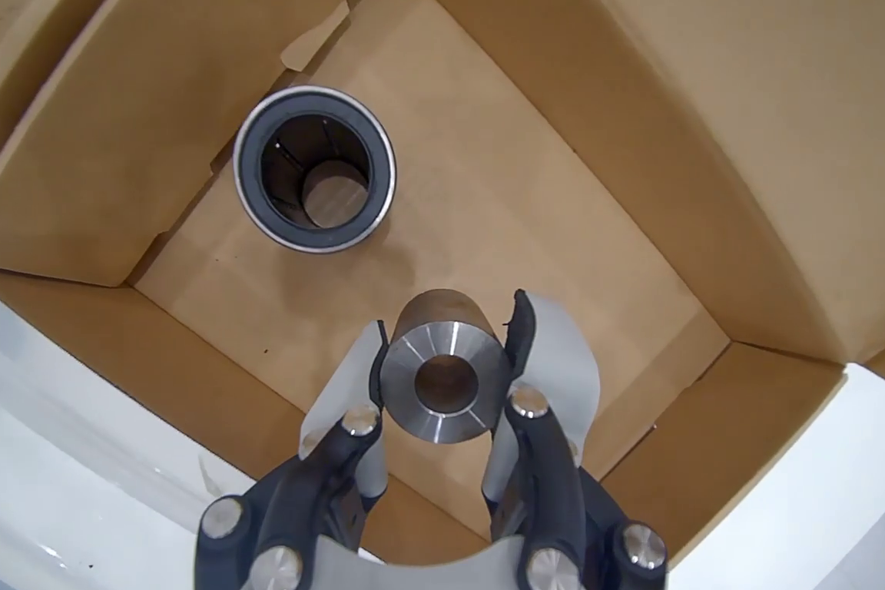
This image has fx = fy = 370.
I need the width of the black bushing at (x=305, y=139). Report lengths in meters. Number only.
0.050
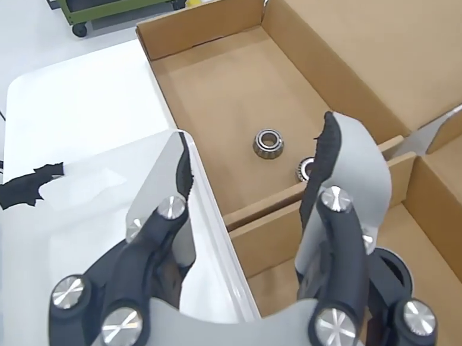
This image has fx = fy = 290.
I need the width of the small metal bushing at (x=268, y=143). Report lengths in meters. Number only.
0.036
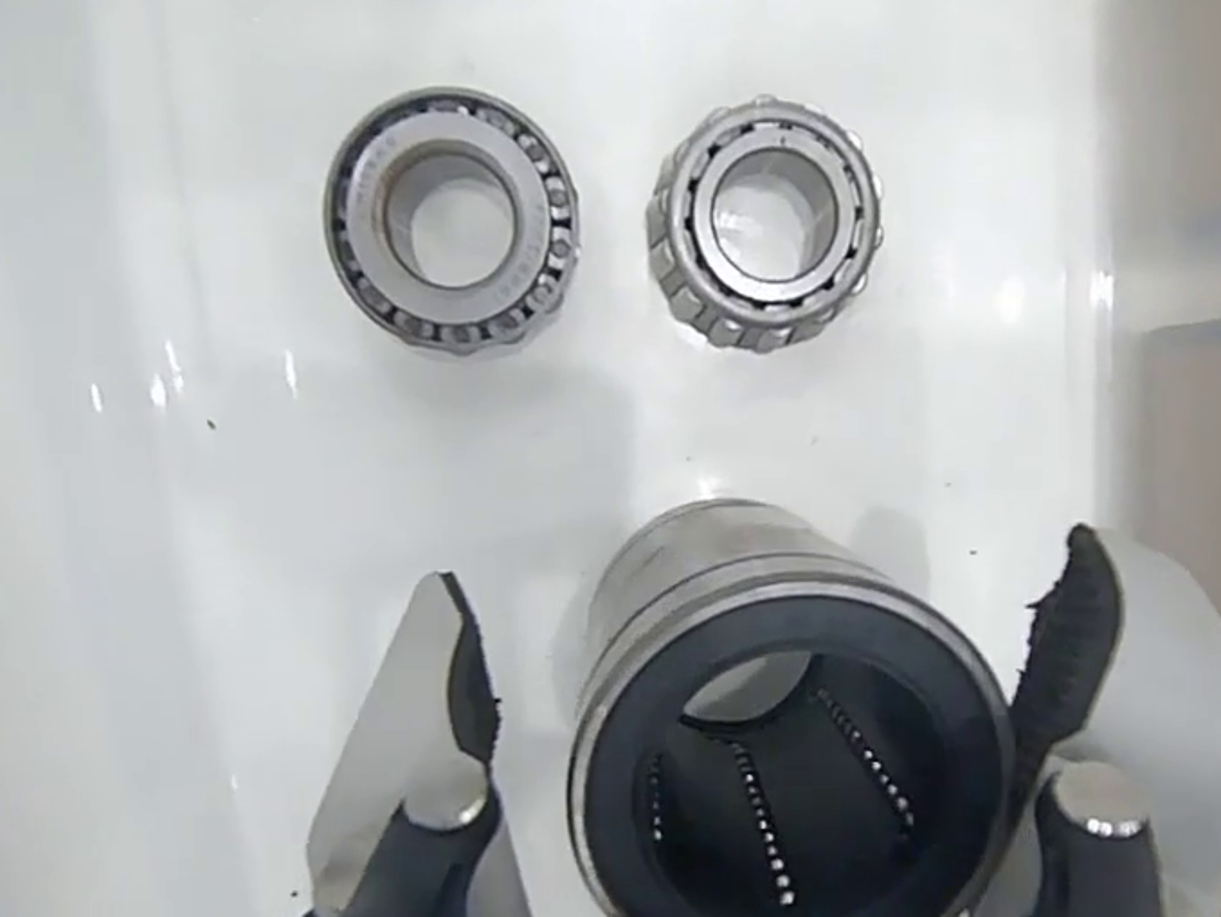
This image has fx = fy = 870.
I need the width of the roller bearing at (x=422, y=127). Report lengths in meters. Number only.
0.038
